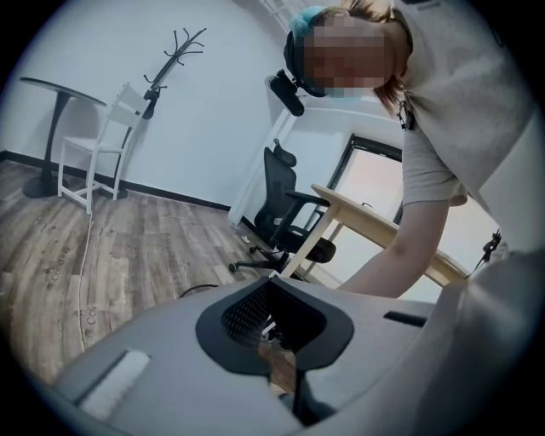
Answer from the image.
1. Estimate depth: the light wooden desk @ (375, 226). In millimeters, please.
452 millimeters
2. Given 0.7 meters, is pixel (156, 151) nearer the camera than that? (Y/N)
N
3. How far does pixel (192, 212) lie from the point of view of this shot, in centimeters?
137.3 centimeters
